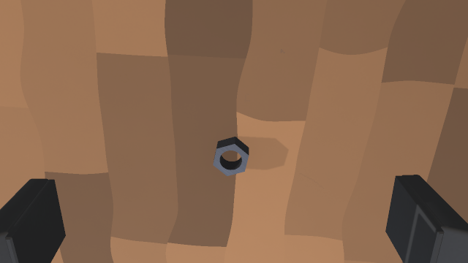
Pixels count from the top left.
Moving straight along its axis, the tool tip reaches the level of the nut after 7.8 cm.
Laterally, the point at (227, 117) lies away from the gripper tips by 0.1 cm to the right.
Along the tool axis, the point at (95, 183) sits beyond the tool tip by 8.7 cm.
Relative to the gripper, the point at (445, 132) is on the right.
Laterally, the point at (95, 183) lies away from the gripper tips by 7.0 cm to the left.
